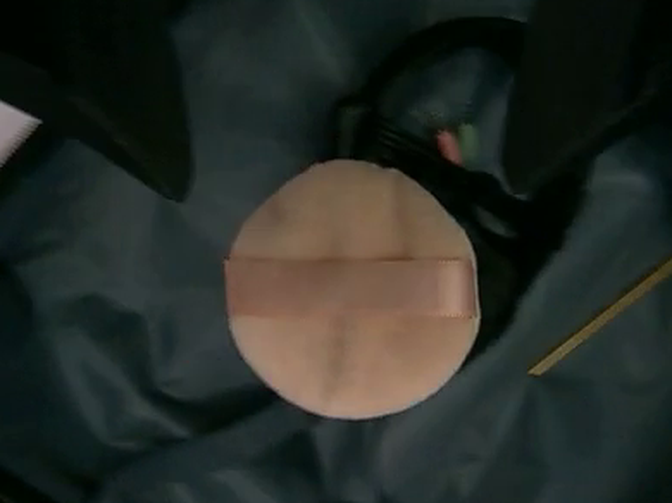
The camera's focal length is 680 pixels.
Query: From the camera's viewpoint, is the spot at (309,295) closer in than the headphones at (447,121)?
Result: Yes.
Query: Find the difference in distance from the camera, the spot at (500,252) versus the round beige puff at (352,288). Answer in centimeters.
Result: 21.5 cm.
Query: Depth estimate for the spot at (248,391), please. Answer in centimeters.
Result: 38.6 cm.
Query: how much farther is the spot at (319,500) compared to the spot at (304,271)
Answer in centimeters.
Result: 22.5 cm.
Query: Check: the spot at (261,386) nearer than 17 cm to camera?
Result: No.
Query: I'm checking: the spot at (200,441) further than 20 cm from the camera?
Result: Yes.
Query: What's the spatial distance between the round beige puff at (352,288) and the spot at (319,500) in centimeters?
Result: 26.4 cm.
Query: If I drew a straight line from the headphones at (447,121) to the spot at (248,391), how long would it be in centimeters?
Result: 18.9 cm.
